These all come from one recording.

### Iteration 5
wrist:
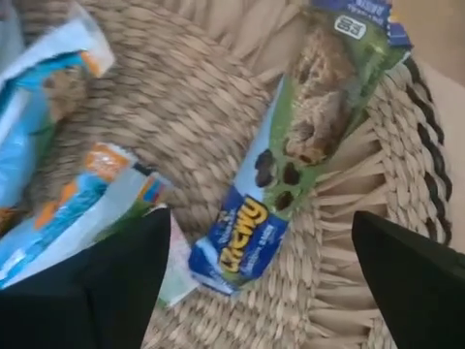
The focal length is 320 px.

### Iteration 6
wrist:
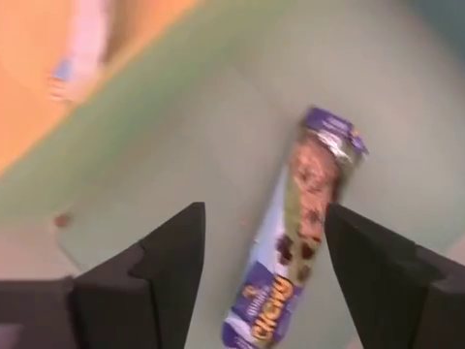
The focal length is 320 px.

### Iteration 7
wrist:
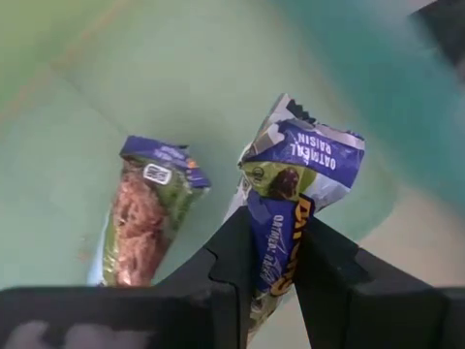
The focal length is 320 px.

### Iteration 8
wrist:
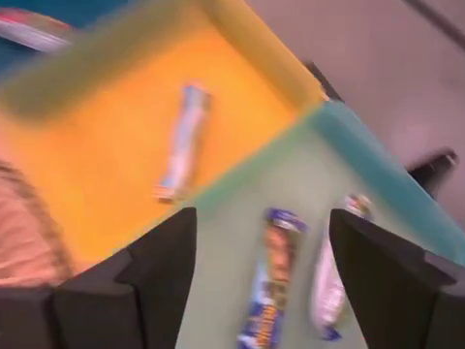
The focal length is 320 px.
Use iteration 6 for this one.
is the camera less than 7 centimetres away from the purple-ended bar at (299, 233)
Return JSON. {"answer": false}
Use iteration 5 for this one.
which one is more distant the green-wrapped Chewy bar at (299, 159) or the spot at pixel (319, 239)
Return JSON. {"answer": "spot at pixel (319, 239)"}
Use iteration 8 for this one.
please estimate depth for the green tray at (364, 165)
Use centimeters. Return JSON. {"answer_cm": 30.7}
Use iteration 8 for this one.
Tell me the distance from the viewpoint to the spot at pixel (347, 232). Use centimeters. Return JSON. {"answer_cm": 9.1}
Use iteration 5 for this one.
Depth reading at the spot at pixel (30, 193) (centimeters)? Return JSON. {"answer_cm": 15.5}
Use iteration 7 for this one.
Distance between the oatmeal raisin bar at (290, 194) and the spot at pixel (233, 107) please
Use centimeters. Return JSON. {"answer_cm": 8.7}
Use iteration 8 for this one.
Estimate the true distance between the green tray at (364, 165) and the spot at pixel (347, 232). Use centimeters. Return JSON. {"answer_cm": 23.8}
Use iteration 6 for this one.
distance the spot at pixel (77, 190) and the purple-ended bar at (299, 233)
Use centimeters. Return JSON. {"answer_cm": 12.7}
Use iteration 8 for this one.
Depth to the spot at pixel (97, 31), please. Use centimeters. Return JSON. {"answer_cm": 30.3}
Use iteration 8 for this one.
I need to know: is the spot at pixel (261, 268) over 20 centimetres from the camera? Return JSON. {"answer": true}
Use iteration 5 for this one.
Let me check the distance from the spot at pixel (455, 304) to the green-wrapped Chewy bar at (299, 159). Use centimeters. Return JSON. {"answer_cm": 7.1}
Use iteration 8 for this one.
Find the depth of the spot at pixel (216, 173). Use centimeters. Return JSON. {"answer_cm": 32.5}
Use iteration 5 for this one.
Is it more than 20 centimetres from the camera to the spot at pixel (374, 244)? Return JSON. {"answer": false}
